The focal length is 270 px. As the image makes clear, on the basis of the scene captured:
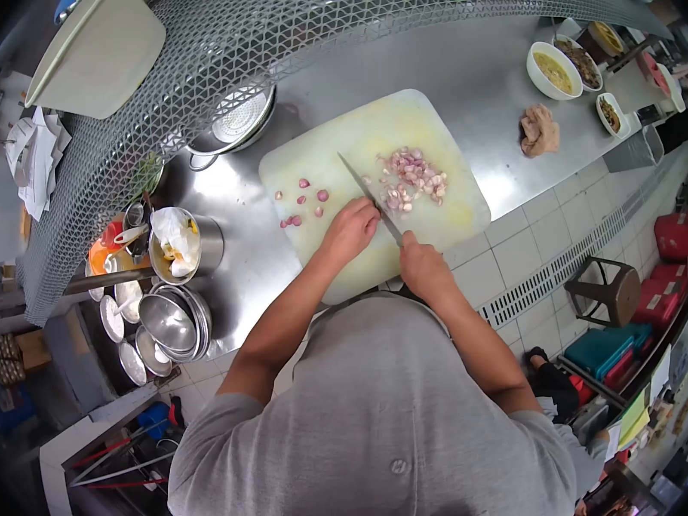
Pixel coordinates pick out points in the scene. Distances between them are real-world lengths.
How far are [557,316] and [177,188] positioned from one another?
6.497ft

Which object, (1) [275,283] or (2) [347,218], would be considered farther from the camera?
(1) [275,283]

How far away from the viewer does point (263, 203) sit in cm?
54.1

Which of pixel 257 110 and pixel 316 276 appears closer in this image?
pixel 316 276

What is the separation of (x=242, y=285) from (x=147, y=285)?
0.310 metres

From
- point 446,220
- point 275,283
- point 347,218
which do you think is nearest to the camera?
point 347,218

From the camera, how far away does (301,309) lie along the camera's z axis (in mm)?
420

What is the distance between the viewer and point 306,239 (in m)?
0.509

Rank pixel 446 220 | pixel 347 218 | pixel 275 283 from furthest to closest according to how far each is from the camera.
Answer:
pixel 275 283 → pixel 446 220 → pixel 347 218

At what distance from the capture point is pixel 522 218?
1.252m

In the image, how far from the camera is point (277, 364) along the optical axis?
392 millimetres

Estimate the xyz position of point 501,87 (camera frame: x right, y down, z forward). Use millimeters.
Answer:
(401, -440, 486)

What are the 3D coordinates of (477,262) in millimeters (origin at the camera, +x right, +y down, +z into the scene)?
(716, 25, 1302)

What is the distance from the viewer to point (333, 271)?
1.446ft

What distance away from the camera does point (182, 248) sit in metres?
0.477

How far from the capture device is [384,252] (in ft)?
1.612

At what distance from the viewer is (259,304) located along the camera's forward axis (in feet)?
1.842

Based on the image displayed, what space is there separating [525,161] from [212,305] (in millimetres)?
823

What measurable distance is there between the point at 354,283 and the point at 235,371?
0.881 ft

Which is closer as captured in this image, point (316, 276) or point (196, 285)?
point (316, 276)

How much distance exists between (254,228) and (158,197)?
303 mm

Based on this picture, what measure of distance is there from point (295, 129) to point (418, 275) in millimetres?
414

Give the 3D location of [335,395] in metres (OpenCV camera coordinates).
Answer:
(-0.009, 0.133, 0.232)
